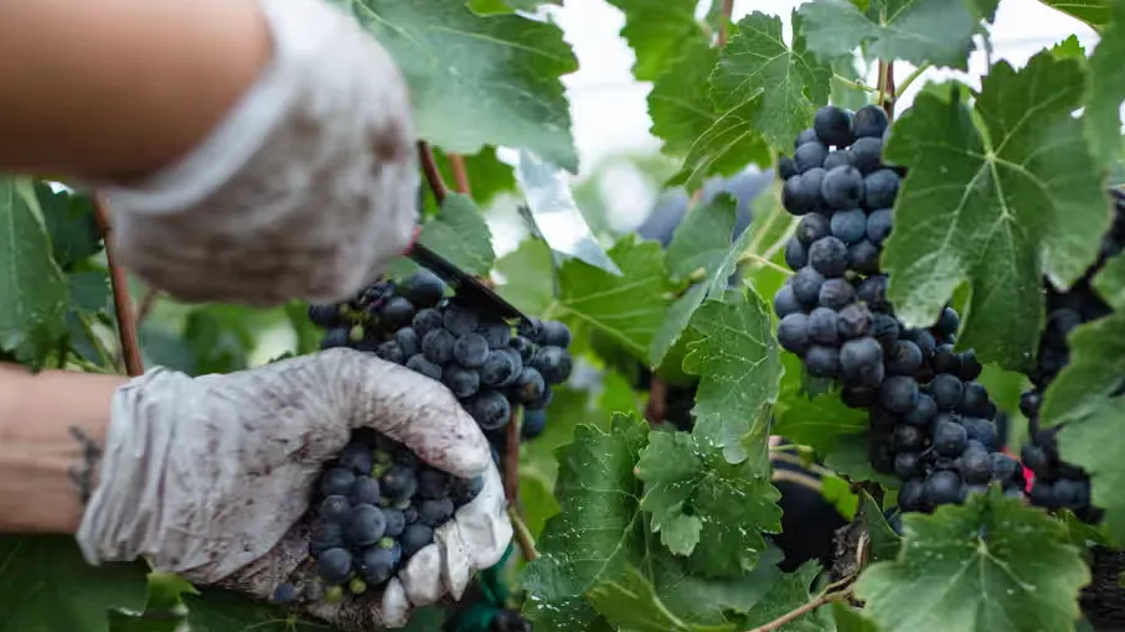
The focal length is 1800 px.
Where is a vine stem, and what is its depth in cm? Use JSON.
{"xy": [120, 299], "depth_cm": 83.2}
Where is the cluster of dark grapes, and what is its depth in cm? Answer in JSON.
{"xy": [867, 321], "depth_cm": 71.6}
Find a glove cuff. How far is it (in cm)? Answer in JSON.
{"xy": [130, 470], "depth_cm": 74.2}
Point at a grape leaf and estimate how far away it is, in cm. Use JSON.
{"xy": [995, 205], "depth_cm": 69.7}
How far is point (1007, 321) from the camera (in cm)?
69.3
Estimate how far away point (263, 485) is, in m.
0.757
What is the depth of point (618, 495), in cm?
80.6
